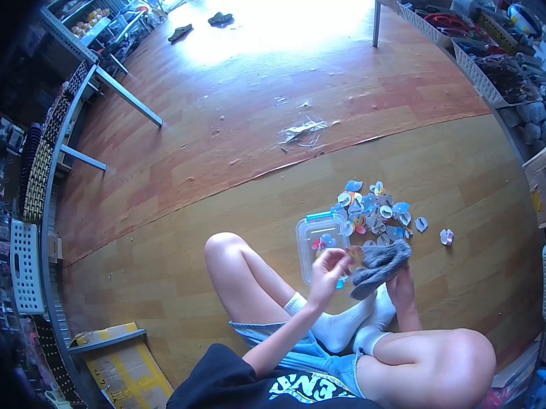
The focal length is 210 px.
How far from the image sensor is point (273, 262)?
626 millimetres

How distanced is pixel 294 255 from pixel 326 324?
228 millimetres

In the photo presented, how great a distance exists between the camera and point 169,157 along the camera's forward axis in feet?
2.729

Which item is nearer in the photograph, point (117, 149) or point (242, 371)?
point (242, 371)

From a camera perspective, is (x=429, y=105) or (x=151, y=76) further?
(x=151, y=76)

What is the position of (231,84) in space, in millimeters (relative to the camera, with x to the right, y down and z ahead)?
(-201, -544, 833)

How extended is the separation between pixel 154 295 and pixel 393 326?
2.816ft

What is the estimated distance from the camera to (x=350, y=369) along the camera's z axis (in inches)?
12.13

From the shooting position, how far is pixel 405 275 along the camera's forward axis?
13.59 inches

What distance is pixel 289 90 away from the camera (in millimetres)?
740

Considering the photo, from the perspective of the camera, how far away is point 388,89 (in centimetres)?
63.2

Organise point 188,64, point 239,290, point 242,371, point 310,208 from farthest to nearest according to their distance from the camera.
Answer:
1. point 188,64
2. point 310,208
3. point 239,290
4. point 242,371

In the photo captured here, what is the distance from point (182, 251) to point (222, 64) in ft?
3.002

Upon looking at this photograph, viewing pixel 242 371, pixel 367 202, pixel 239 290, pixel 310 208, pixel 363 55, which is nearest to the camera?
pixel 242 371

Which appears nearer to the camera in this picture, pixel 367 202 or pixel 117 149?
pixel 367 202

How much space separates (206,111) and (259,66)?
1.068ft

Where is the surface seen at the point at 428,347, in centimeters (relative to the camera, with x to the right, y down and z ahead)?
(18.6, 17.9, 15.8)

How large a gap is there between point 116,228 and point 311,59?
1.212 m

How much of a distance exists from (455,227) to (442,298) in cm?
22.8

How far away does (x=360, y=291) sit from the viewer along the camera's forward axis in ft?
1.284

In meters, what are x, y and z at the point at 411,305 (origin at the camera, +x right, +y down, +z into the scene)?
(0.283, 0.212, 0.327)

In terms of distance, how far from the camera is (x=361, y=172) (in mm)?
594

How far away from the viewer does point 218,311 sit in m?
0.624
